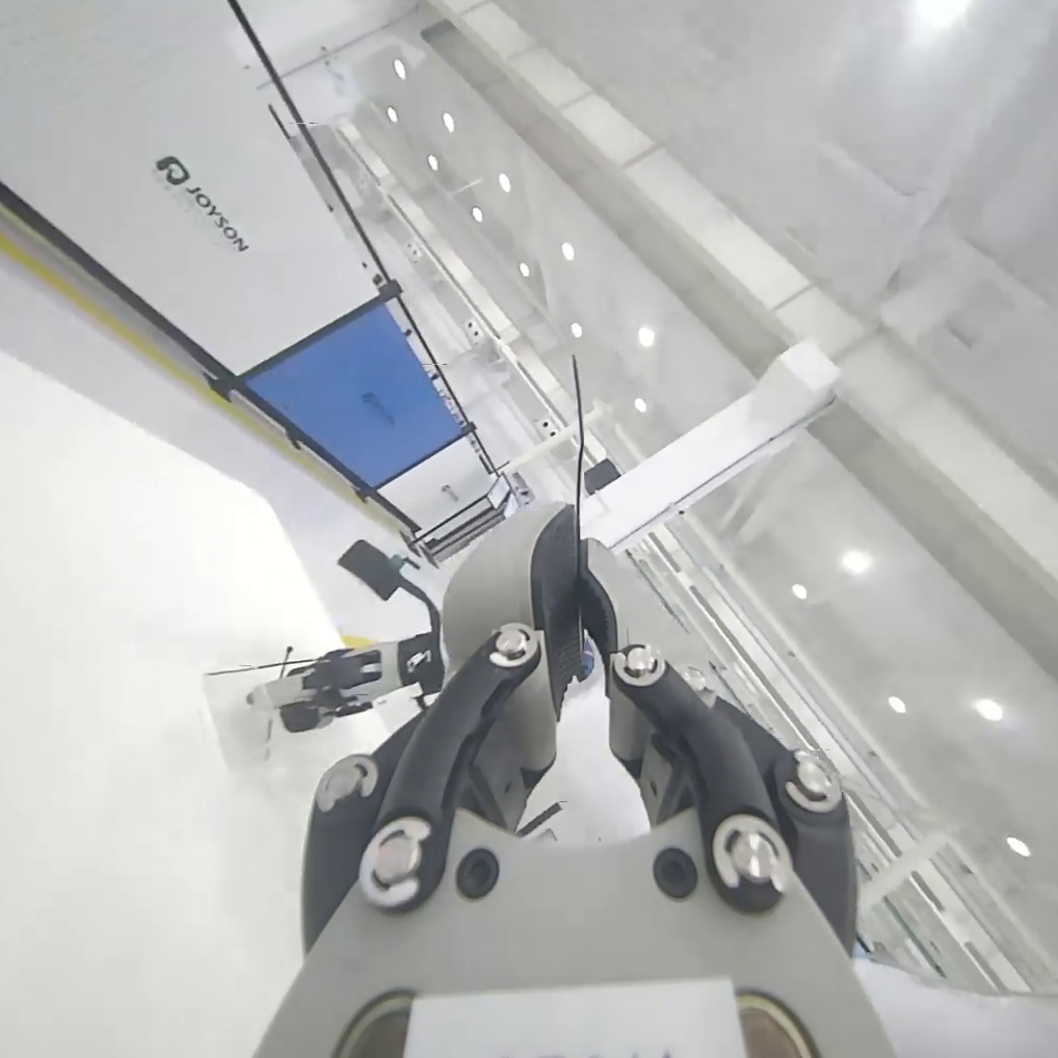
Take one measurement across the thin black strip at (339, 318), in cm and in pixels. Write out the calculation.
Real size ≈ 98.1 cm
Opposite edges: (234, 381), (399, 284)
Apparent size = √((399 - 234)² + (381 - 284)²) = 191 px
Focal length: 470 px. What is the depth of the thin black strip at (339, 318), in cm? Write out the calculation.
Distance = focal length × real size / apparent size = 470 × 98.1 / 191 = 241.4 cm
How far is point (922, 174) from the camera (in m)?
1.94
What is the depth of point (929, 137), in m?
1.84
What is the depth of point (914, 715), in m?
3.67
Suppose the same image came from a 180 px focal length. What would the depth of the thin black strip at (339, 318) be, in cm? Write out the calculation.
Distance = focal length × real size / apparent size = 180 × 98.1 / 191 = 92.5 cm
